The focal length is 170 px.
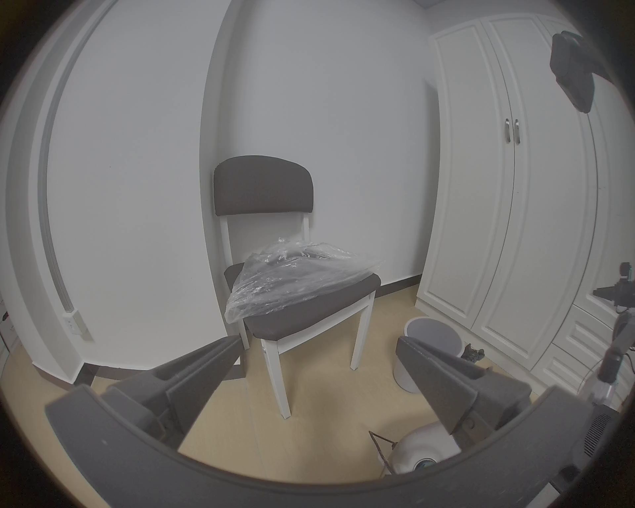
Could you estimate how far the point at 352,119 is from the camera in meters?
0.69

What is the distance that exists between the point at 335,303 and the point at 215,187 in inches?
19.52

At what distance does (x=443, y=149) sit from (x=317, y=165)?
0.69 metres

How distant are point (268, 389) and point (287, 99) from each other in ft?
3.85

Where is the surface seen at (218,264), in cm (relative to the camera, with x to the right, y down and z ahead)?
(-33.2, 3.3, 52.1)

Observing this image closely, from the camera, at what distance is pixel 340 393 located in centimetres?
52.5

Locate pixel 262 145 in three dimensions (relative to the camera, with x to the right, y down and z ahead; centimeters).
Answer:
(-22.5, -44.1, 59.9)

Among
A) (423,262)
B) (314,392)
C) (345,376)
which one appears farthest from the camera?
(423,262)

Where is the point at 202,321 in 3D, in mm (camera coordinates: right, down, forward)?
(-357, 207, 444)

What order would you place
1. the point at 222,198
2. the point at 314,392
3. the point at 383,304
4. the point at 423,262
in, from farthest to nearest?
the point at 423,262 > the point at 383,304 > the point at 314,392 > the point at 222,198

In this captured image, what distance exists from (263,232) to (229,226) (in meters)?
0.14

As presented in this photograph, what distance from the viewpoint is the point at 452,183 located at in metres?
0.69

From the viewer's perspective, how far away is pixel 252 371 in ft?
1.96

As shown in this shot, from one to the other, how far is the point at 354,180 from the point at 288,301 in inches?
27.86

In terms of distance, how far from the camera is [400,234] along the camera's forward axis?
3.459 feet

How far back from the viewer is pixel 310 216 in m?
0.78

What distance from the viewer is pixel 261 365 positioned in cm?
63.6

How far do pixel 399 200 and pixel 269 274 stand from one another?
3.036ft

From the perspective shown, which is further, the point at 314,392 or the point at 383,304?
the point at 383,304

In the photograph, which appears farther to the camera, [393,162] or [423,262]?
[423,262]

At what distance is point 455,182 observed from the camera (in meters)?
0.68

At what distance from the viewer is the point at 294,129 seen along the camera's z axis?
0.62 m

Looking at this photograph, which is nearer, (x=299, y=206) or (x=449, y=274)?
(x=299, y=206)
